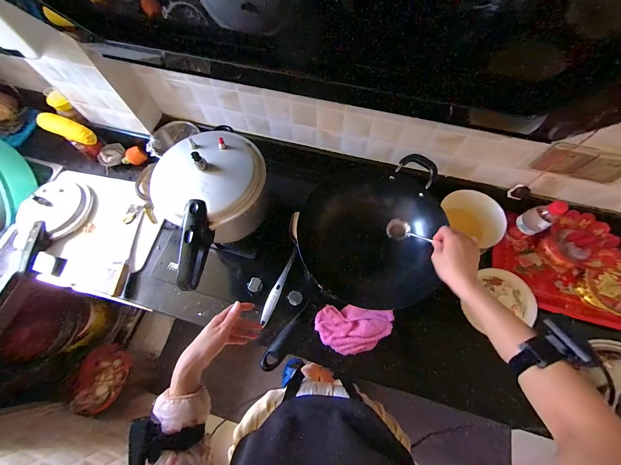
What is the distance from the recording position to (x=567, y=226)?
27.09 inches

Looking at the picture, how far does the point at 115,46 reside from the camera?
2.300 feet

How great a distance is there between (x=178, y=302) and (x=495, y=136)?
92.5cm

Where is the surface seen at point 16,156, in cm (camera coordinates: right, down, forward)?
(-101.8, -26.2, 90.9)

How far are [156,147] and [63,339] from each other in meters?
0.909

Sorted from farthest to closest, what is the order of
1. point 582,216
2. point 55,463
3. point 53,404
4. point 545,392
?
1. point 53,404
2. point 55,463
3. point 582,216
4. point 545,392

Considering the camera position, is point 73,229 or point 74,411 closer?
point 73,229

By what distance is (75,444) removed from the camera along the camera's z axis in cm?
87.6

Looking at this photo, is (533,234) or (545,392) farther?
(533,234)

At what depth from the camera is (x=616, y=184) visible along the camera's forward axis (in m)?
0.629

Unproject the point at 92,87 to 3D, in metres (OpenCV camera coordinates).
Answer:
(-0.615, -0.409, 0.739)

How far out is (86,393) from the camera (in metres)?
1.078

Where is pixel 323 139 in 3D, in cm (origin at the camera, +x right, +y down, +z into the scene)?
(3.9, -27.9, 78.3)

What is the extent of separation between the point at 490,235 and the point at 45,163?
1516mm

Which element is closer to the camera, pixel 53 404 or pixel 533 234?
pixel 533 234

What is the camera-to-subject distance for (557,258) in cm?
73.0

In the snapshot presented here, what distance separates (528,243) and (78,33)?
4.215 ft

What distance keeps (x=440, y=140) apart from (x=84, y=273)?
46.25 inches

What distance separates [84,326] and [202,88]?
3.751 ft

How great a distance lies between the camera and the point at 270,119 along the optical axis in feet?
2.540

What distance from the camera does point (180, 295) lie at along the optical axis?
30.09 inches

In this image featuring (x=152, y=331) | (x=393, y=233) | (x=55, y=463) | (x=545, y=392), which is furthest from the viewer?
(x=152, y=331)

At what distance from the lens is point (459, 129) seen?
61.0cm
